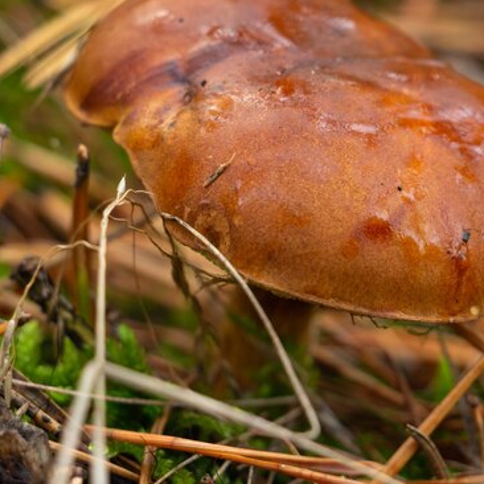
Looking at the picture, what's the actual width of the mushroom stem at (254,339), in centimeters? 1.2
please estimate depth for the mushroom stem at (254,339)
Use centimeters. 17.3
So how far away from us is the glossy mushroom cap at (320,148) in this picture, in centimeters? 13.9
